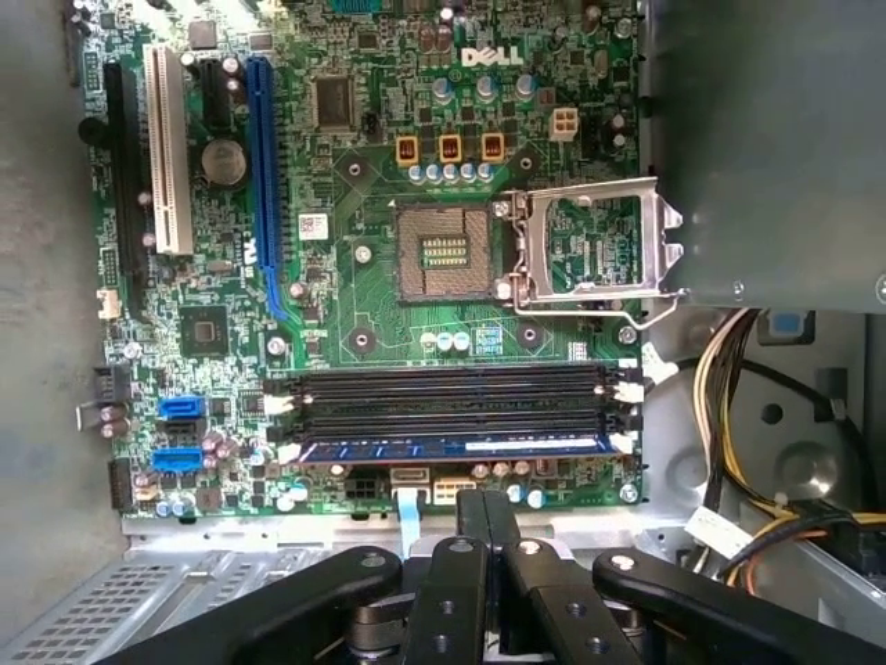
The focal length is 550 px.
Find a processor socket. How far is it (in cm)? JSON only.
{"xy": [440, 252], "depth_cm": 24.2}
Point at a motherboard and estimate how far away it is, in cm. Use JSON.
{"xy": [362, 208], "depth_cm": 24.2}
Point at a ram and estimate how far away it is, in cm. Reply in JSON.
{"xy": [457, 446], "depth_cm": 23.3}
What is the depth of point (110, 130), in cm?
23.7
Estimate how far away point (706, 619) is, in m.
0.091
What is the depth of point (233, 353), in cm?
24.9
